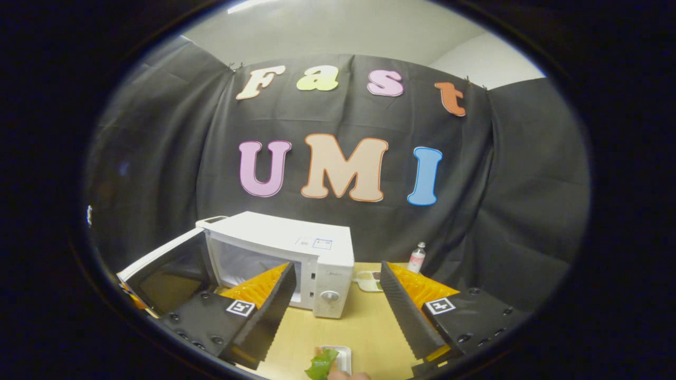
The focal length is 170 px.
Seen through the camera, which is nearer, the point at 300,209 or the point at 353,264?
the point at 353,264

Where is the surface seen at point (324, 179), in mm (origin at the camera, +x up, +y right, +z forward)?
(72, -61, 717)

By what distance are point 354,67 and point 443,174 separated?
79.2 centimetres

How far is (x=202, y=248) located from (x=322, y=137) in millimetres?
661

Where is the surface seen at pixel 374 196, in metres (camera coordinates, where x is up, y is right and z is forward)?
(-0.011, 0.156, 0.718)

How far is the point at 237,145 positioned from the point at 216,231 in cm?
57.2

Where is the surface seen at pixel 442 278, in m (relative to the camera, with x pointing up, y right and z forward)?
(-0.591, 0.637, 0.761)

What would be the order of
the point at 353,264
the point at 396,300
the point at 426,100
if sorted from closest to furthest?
the point at 396,300
the point at 353,264
the point at 426,100

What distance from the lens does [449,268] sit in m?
0.75

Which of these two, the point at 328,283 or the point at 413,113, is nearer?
the point at 328,283

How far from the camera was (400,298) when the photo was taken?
0.284ft

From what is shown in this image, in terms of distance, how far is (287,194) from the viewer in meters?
0.74

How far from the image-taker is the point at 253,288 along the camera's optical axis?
8.9cm

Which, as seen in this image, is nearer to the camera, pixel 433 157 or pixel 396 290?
pixel 396 290

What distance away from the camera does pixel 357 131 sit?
0.69 meters

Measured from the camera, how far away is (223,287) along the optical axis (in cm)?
38.0

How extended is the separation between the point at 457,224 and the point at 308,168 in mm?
836

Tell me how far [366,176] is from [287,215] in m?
0.41

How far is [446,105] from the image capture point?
2.065ft

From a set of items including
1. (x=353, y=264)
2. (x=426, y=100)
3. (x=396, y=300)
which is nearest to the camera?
(x=396, y=300)

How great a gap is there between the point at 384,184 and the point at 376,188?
0.142 feet

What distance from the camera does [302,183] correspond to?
2.385 ft

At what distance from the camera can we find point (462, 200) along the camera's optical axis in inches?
27.91
